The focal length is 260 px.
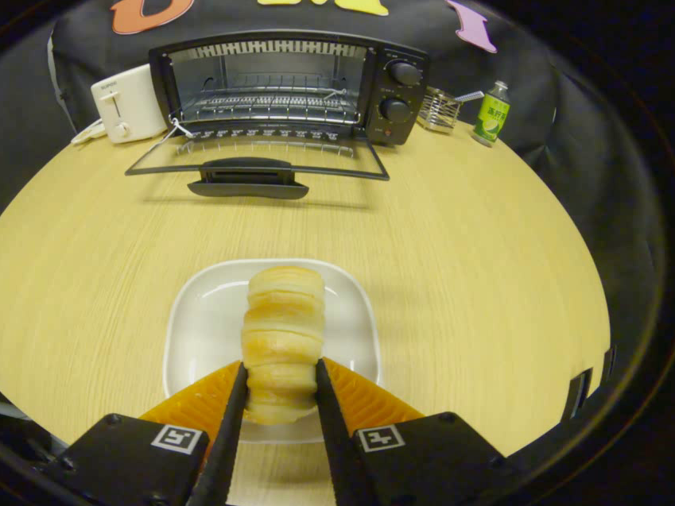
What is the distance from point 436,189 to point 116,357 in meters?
0.38

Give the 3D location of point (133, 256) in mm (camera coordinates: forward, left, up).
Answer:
(168, 167, 0)

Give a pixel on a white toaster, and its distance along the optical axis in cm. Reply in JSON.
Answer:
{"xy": [128, 103], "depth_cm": 21.9}

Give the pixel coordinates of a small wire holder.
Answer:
[440, 110]

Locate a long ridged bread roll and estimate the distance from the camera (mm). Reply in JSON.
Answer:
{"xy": [283, 331], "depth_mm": 122}

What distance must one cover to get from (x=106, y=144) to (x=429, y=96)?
595mm

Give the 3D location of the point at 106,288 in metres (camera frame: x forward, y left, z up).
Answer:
(0.144, 0.180, -0.030)

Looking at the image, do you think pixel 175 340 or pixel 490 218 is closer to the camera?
pixel 175 340

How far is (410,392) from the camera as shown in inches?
5.63

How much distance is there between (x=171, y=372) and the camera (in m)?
0.12

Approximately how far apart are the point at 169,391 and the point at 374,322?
14.3 centimetres

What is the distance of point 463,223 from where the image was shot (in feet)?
0.89

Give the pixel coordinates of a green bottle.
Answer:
[491,116]

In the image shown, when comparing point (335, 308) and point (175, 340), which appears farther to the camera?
point (335, 308)

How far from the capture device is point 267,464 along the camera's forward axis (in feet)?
0.33

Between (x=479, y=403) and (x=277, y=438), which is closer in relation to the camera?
(x=277, y=438)

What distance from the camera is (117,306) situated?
0.14m

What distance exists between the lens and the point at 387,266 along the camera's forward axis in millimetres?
208

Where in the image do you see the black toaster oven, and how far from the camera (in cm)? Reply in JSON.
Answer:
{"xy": [289, 85], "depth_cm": 38.8}

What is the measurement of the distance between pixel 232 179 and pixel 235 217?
0.04m

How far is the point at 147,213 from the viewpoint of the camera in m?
0.20

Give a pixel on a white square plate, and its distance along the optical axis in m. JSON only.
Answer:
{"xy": [200, 322], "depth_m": 0.151}

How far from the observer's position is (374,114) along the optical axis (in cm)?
27.7
